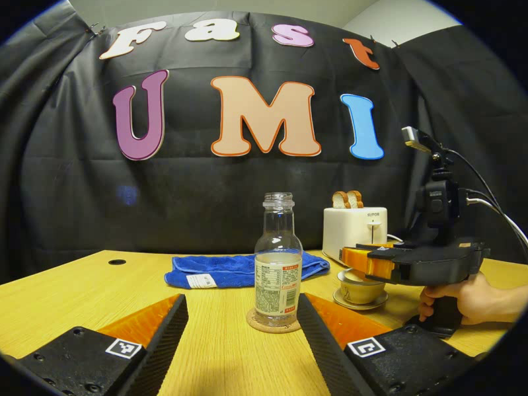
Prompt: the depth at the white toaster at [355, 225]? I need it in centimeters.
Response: 42.7cm

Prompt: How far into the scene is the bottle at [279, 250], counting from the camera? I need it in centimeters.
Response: 23.1cm

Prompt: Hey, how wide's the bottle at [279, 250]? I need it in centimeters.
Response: 5.4cm

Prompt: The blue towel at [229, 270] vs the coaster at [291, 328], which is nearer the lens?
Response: the coaster

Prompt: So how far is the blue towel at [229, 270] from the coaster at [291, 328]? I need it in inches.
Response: 8.5in

